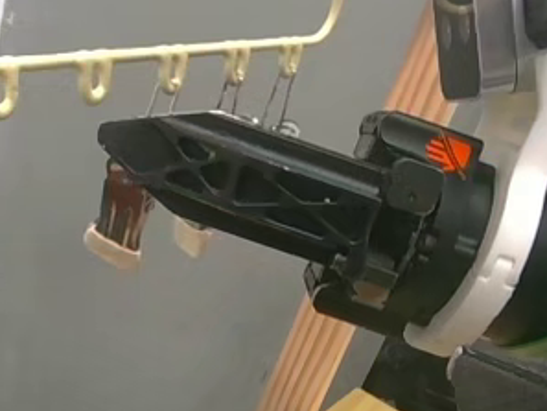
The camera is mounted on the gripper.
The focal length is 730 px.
The actual distance between the surface at (477, 260) and the surface at (468, 406) is close to 8.9cm.
The actual distance between the surface at (418, 43) and the surface at (339, 179) is close to 30.8cm.
The actual distance between the surface at (470, 161) and the surface at (290, 391) is close to 45.4cm.
For the surface at (477, 260) versus the surface at (468, 406), the deeper object is the surface at (477, 260).
From the lens, the surface at (470, 161) is about 19.8cm away.
From the viewpoint of this photo, the surface at (290, 391) is 61.6cm away.
